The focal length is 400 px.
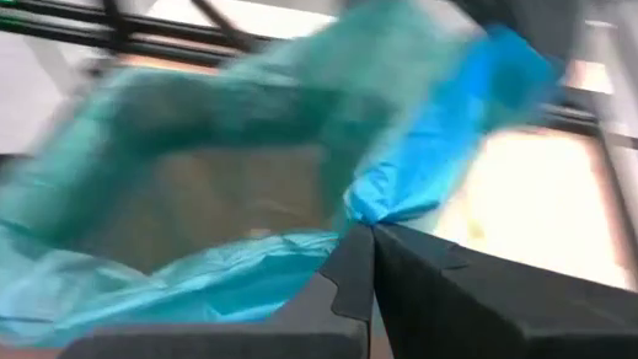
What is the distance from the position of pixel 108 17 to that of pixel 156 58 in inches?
3.30

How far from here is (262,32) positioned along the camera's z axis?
67.2cm

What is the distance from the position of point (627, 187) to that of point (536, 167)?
11.2cm

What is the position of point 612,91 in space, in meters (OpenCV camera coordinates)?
(1.391, -0.416, 1.808)

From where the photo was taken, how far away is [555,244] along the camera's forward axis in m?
0.468

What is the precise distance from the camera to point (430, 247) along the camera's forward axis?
0.246 feet

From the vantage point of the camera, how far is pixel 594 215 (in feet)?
1.616

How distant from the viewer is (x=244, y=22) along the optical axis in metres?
0.685

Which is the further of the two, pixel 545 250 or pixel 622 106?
pixel 622 106

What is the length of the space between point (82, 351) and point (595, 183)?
627 millimetres

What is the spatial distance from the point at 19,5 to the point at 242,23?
14.46 inches

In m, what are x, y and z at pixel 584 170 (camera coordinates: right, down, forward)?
(0.368, -0.013, 0.535)

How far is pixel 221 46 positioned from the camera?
2.081ft

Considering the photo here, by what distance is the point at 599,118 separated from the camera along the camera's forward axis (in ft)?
1.856

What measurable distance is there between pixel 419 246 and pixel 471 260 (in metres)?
0.012

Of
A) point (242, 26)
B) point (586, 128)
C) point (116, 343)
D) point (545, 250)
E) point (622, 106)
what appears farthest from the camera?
point (622, 106)

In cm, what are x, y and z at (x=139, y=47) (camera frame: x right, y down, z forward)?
(-28.1, -20.7, 62.2)

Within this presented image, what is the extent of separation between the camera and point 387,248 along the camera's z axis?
8.6cm

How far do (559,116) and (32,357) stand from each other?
2.306ft

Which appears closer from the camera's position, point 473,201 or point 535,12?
point 535,12

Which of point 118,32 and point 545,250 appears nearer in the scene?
point 545,250

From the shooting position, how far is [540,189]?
513 mm

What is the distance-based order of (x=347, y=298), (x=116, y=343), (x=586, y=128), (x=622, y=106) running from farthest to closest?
(x=622, y=106) > (x=586, y=128) > (x=347, y=298) > (x=116, y=343)
